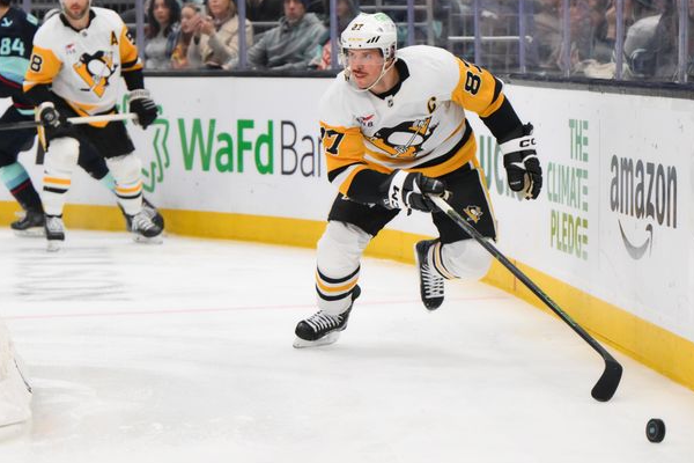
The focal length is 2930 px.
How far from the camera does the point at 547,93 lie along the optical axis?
10609 mm

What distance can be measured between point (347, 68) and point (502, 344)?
133 cm

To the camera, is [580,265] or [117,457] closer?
[117,457]

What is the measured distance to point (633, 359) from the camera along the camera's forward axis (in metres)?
8.99

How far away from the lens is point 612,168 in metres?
9.28

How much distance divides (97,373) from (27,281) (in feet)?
12.3

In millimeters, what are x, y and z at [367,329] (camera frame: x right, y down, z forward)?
(71, 344, 10308)

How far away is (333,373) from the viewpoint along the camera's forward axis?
8.86 meters

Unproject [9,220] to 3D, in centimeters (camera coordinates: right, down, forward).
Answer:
(-189, -6, 1645)

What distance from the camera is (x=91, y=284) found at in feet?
40.8

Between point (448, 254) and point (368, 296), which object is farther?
point (368, 296)

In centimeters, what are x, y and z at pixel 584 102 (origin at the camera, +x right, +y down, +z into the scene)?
(80, -43, 984)

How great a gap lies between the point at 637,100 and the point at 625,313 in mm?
684

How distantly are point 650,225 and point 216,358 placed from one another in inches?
61.3

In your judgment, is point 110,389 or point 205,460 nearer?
point 205,460

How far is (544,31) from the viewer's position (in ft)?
39.2

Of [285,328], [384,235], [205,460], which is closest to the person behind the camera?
[205,460]

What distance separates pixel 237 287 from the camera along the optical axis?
1220 centimetres

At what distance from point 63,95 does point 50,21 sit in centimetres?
49

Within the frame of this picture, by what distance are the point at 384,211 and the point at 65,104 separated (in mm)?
4984

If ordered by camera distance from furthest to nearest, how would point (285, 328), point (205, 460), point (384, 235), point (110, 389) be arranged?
point (384, 235) → point (285, 328) → point (110, 389) → point (205, 460)

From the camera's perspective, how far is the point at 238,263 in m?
13.6

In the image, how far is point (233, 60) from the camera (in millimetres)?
15653
